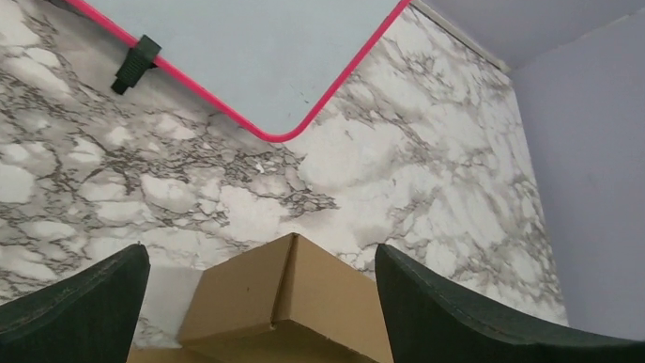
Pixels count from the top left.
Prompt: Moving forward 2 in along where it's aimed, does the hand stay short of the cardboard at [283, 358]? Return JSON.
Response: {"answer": false}

